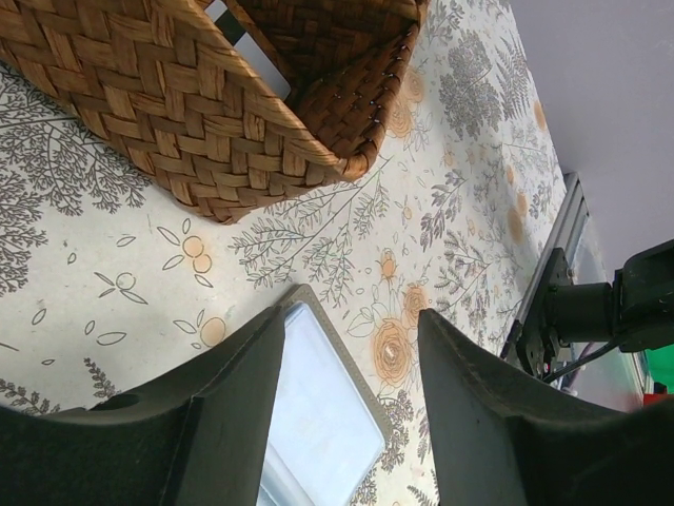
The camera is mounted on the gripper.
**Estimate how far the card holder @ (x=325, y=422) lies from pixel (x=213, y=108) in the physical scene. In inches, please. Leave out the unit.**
6.0

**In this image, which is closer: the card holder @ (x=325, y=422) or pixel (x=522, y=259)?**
card holder @ (x=325, y=422)

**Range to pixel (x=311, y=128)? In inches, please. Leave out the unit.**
8.2

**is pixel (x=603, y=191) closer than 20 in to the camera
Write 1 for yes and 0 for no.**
0

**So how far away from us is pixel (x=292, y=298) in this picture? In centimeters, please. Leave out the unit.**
22.2

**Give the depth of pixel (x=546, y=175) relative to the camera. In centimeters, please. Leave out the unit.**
58.5

